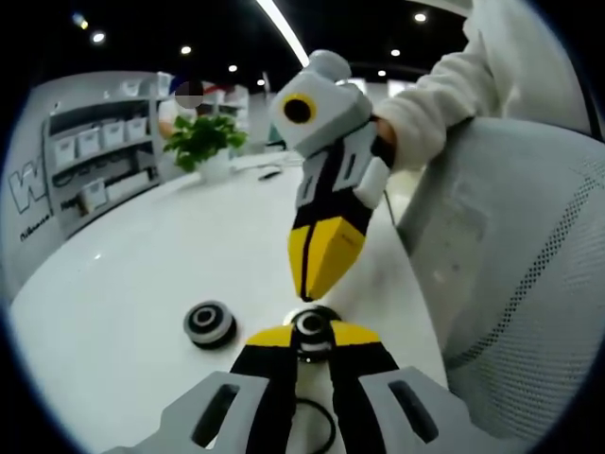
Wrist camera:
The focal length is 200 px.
spatial distance the point at (319,128) to the point at (330,179) (cm): 4.3
the point at (330,179) depth (cm): 15.4
depth at the point at (358,161) (cm): 12.4
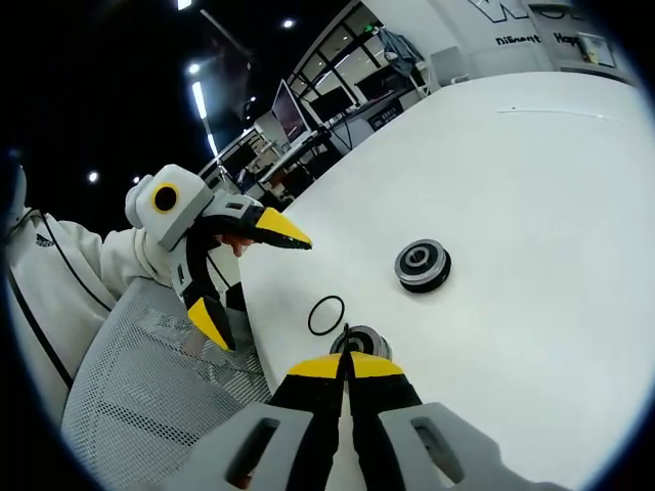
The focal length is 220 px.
spatial distance the point at (372,68) to the point at (375,221) (cm): 389.1
the point at (372,68) depth (cm): 263.4
depth at the point at (403,341) (cm): 13.4
